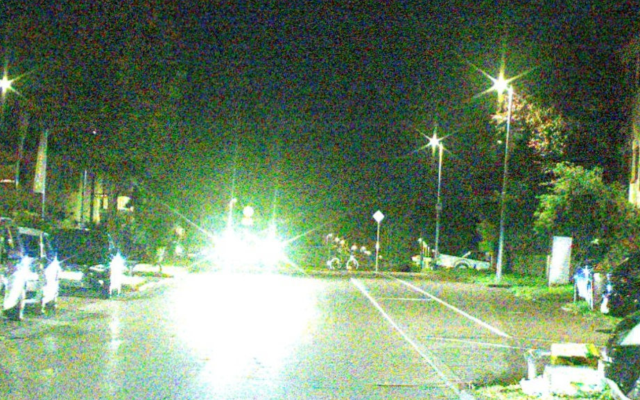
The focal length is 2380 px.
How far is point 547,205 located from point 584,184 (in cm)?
732

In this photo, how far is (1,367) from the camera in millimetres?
25445

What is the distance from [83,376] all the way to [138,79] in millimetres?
34582

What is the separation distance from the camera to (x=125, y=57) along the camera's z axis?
6183 centimetres

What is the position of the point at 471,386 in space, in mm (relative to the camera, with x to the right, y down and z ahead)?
(1557, 1904, 24320)

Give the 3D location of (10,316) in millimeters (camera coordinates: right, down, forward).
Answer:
(-4544, 1693, 34860)

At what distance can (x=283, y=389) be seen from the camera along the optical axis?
2365cm

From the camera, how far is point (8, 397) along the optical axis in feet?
70.2

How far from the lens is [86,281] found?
164 ft

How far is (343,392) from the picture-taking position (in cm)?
2349

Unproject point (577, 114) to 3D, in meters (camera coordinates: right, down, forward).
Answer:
(8.09, -2.67, 74.66)

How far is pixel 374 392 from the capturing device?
23.4 meters

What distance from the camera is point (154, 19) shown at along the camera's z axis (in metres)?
59.7

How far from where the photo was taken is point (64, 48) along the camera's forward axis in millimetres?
60627
